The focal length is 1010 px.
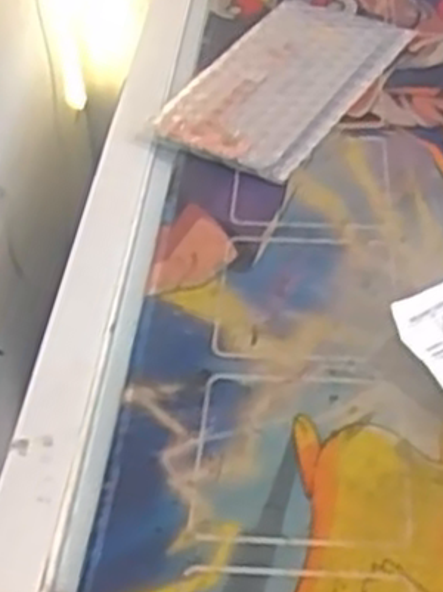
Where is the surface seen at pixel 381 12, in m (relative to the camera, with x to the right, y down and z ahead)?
(0.101, -0.179, 0.620)

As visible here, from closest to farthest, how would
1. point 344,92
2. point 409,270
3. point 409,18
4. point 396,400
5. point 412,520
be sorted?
point 412,520
point 396,400
point 409,270
point 344,92
point 409,18

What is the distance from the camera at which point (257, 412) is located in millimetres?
403

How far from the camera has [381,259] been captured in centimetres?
46.5

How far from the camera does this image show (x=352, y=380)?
1.352 ft

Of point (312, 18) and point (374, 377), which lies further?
point (312, 18)

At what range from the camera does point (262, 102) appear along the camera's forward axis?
21.25 inches

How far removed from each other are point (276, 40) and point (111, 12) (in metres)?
0.62

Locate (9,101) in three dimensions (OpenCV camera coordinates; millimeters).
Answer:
(-214, -197, 1014)

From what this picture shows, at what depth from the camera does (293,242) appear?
18.62 inches

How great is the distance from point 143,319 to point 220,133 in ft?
0.42

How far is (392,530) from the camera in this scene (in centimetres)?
36.4

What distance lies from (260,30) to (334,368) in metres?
0.26

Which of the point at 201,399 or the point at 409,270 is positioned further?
the point at 409,270

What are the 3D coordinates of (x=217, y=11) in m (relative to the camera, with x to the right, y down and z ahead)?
(-0.003, -0.185, 0.643)

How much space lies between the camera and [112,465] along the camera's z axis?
38.8 cm

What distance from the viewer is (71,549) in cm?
36.8

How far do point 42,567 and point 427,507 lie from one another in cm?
13.5

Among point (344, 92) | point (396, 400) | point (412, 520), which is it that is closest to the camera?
point (412, 520)

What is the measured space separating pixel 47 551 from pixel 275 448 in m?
0.09

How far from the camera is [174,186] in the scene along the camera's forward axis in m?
0.50

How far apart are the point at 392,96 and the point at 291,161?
9.0 cm

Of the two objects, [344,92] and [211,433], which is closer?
[211,433]
